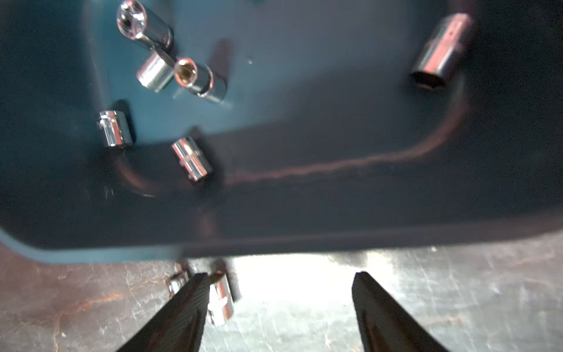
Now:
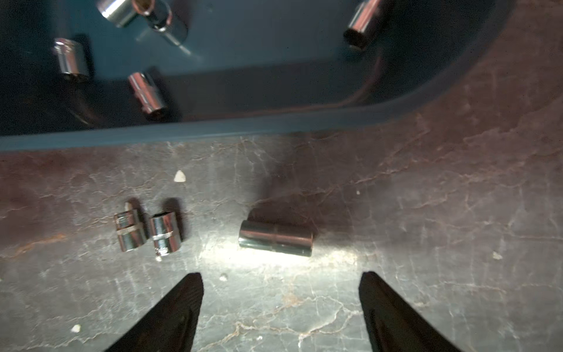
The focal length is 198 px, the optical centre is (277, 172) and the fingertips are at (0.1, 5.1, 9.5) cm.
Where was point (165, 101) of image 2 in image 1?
[209, 164]
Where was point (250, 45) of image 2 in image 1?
[297, 93]
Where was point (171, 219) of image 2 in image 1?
[223, 285]
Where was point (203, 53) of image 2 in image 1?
[244, 107]
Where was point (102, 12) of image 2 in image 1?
[141, 80]
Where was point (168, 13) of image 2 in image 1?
[209, 76]
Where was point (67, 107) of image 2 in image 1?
[113, 181]
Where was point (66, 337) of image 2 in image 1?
out of view
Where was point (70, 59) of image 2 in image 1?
[115, 130]
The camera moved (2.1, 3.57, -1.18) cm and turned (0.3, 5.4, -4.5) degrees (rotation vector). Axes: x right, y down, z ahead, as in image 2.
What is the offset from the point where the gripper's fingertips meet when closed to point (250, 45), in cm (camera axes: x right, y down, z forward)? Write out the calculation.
Match in image 1: (297, 93)
Lens distortion: small
Corrected for the turn = (297, 93) rotated by (-0.3, -5.4, 4.5) degrees = (284, 96)
Shift in y = 96 - 45 = 51 px
Pixels from centre = 96 - 172 = -76 px
Depth = (focal length * move down - pixels from centre * move ahead) / shift = (198 * 3.57 - (-76) * (-1.18)) / 51 = (706.86 - 89.68) / 51 = 617.18 / 51 = 12.1 cm
Right of the camera ≈ -1.6 cm
Down from the camera ≈ -7.3 cm
Offset = (right, down, depth) - fingertips = (-1.6, -7.3, 12.1) - (0.1, 5.1, 9.5) = (-1.7, -12.4, 2.6) cm
If I closed now, would that point be between the fingertips? no
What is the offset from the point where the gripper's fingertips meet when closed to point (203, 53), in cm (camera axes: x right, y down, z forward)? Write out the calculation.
Match in image 1: (244, 107)
Lens distortion: small
Corrected for the turn = (244, 107) rotated by (-0.3, -5.4, 4.5) degrees = (230, 104)
Shift in y = 104 - 53 = 51 px
Pixels from centre = 104 - 172 = -68 px
Depth = (focal length * move down - pixels from centre * move ahead) / shift = (198 * 3.57 - (-68) * (-1.18)) / 51 = (706.86 - 80.24) / 51 = 626.62 / 51 = 12.3 cm
Right of the camera ≈ -4.6 cm
Down from the camera ≈ -6.9 cm
Offset = (right, down, depth) - fingertips = (-4.6, -6.9, 12.3) - (0.1, 5.1, 9.5) = (-4.7, -12.0, 2.8) cm
If I closed now, would that point be between the fingertips? no
